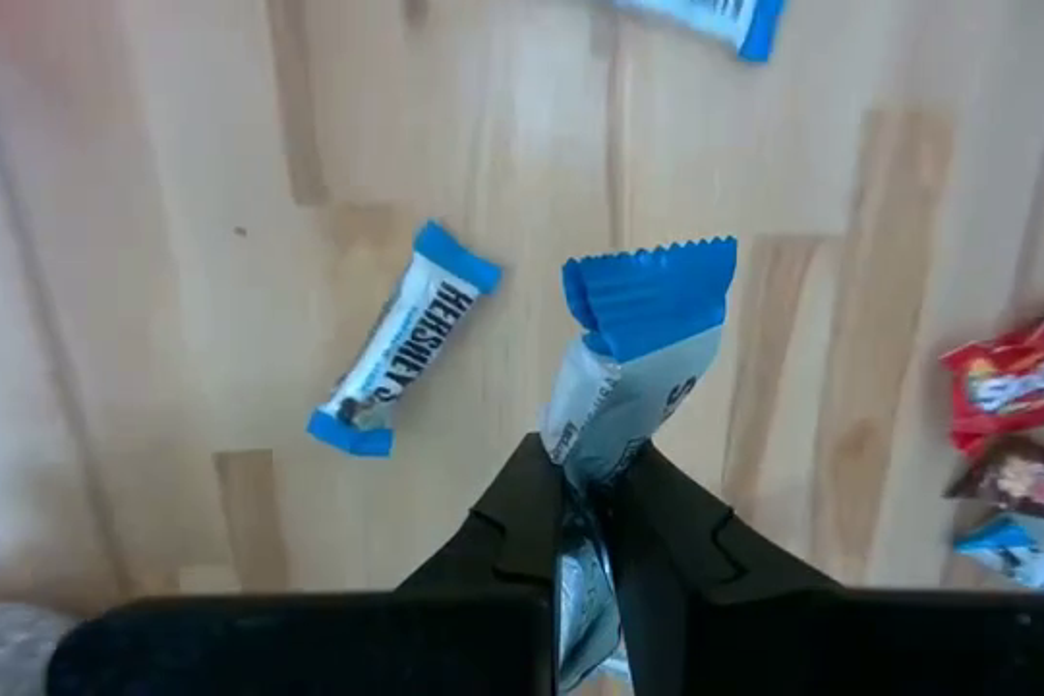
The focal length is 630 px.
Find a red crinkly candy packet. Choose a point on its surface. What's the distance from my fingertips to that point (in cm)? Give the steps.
Where the fingertips would meet: pixel (583, 463), depth: about 11.0 cm
Red crinkly candy packet: pixel (1019, 370), depth: about 27.4 cm
Ahead = object depth - fingertip depth = 27.4 - 11.0 = 16.4 cm
Right of the fingertips: about 20.8 cm
Down from the fingertips: about -1.2 cm
Straight-line distance = sqrt(ahead^2 + right^2 + down^2) = sqrt(16.4^2 + 20.8^2 + (-1.2)^2) = 26.5 cm
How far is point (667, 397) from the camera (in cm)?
9.1
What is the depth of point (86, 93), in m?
0.203
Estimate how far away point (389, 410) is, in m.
0.242
